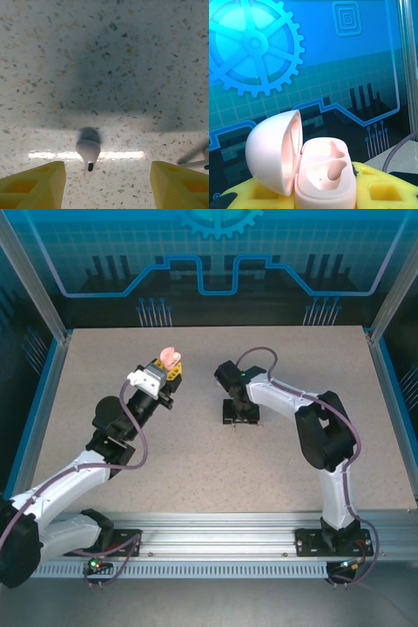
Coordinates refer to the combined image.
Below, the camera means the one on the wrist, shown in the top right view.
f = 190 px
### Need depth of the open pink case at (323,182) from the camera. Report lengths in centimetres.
The depth is 6.7 centimetres.

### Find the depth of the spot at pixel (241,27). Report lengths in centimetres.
Roughly 50.2 centimetres from the viewpoint.

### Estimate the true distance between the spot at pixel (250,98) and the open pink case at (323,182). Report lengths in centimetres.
Roughly 49.5 centimetres.

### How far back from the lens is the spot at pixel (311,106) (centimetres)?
It's about 61.3 centimetres away.

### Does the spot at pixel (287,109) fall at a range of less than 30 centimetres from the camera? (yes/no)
no

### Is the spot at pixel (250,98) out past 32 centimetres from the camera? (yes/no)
yes

